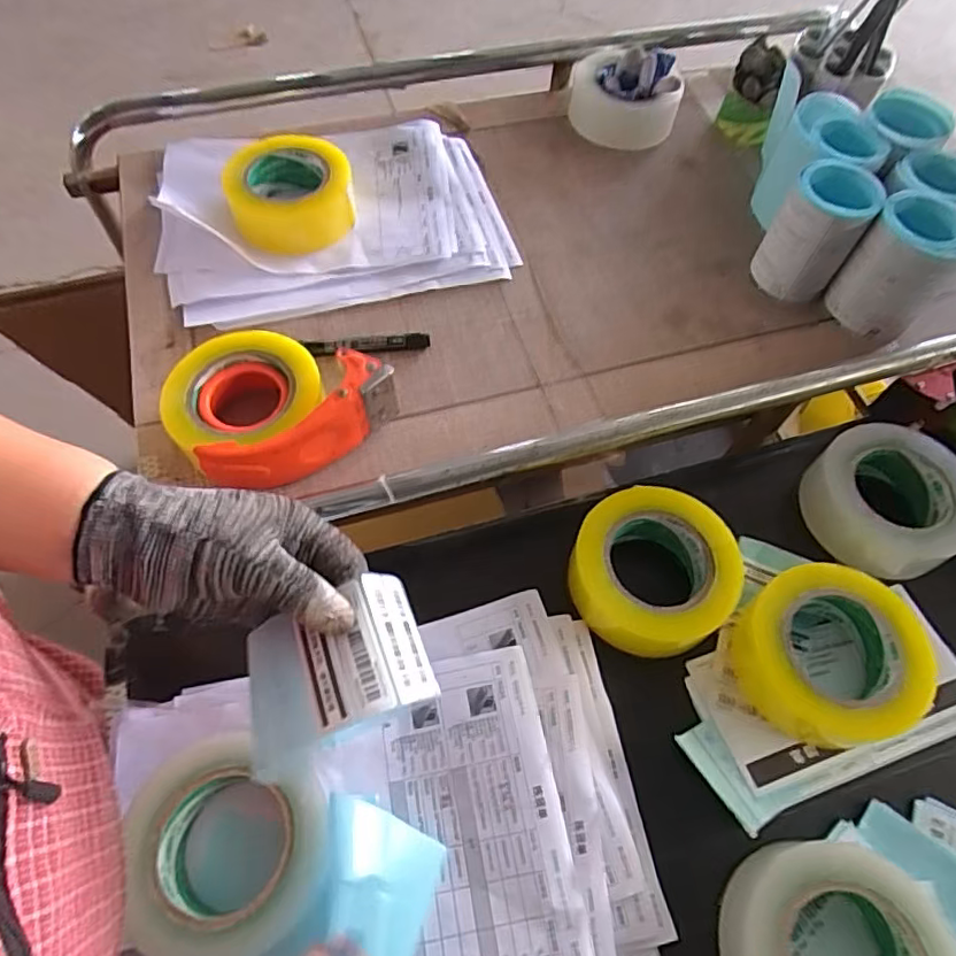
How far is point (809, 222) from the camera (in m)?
0.576
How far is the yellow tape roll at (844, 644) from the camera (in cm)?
46.2
